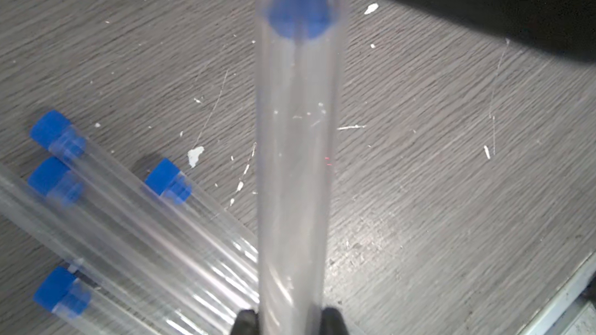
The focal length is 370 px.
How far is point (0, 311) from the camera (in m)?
0.164
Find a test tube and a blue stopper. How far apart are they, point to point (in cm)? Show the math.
Test tube: pixel (78, 303), depth ≈ 17.1 cm
Blue stopper: pixel (167, 181), depth ≈ 18.4 cm
Gap in the image plane ≈ 6.3 cm
Depth gap = 18.4 - 17.1 = 1.3 cm
Straight-line distance = sqrt(gap in the image plane^2 + depth gap^2) = sqrt(6.3^2 + 1.3^2) = 6.4 cm
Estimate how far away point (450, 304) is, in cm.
22.2
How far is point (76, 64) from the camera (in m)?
0.185
